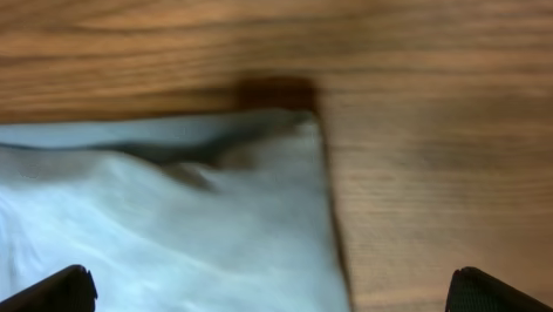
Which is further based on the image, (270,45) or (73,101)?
(73,101)

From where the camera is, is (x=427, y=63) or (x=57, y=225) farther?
(x=57, y=225)

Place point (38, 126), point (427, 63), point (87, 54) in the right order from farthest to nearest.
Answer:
1. point (38, 126)
2. point (87, 54)
3. point (427, 63)

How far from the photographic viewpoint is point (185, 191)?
16.1cm

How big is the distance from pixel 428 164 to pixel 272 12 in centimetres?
10.0

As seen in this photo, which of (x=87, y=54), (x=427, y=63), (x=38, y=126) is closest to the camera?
(x=427, y=63)

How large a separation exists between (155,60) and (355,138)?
0.103 metres

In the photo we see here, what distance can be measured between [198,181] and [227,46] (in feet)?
0.204

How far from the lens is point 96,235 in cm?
19.8

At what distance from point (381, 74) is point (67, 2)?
0.488ft

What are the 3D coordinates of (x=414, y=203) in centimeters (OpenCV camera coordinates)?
(6.9, 2.4, 19.1)

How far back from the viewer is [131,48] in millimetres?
179

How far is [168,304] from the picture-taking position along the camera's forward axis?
0.221 meters

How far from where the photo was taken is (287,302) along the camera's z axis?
19.6 cm

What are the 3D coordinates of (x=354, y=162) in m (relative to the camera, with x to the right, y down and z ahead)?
(0.038, 0.003, 0.186)

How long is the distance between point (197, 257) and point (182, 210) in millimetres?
27

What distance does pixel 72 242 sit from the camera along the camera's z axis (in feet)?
0.696

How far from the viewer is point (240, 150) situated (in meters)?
0.165

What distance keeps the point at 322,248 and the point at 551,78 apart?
0.119 meters

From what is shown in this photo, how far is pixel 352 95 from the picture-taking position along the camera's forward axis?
6.75 inches

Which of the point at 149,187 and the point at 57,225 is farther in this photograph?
the point at 57,225

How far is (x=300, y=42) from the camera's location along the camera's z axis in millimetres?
165

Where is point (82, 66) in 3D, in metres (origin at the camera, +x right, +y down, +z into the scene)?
(-0.097, -0.045, 0.187)
